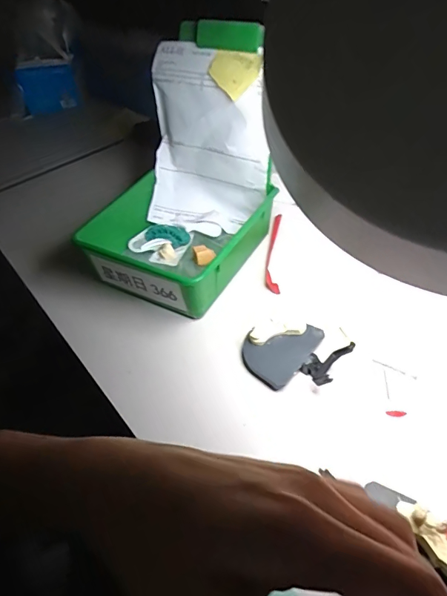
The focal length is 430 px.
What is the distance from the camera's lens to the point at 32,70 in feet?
2.35

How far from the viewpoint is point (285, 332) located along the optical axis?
38.8 cm

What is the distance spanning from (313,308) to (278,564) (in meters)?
0.30

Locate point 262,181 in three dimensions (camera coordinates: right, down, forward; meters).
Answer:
(0.042, -0.128, 0.477)

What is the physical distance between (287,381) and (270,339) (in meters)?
0.04

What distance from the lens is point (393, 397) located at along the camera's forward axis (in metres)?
0.35

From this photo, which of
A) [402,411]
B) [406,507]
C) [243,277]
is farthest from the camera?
[243,277]

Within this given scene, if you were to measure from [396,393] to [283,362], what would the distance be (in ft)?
0.30

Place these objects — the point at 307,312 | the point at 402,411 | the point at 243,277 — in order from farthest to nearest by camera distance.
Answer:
the point at 243,277
the point at 307,312
the point at 402,411

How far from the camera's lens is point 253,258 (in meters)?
0.48

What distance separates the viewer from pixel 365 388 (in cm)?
35.5

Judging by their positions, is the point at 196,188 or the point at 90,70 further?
the point at 90,70

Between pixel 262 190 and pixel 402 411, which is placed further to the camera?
pixel 262 190

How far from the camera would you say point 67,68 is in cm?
71.0

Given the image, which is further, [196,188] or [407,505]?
[196,188]

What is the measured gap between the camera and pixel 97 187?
0.75m

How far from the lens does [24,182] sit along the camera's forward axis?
2.106 feet

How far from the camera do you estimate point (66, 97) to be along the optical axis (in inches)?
29.78

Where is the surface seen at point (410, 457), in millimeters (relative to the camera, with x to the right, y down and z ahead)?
(138, 117, 322)

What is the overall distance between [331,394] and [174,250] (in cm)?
23.6

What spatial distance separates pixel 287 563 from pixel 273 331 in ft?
0.85

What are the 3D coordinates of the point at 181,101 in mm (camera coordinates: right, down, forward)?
(-45, -212, 468)

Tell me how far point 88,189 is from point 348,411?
0.58m
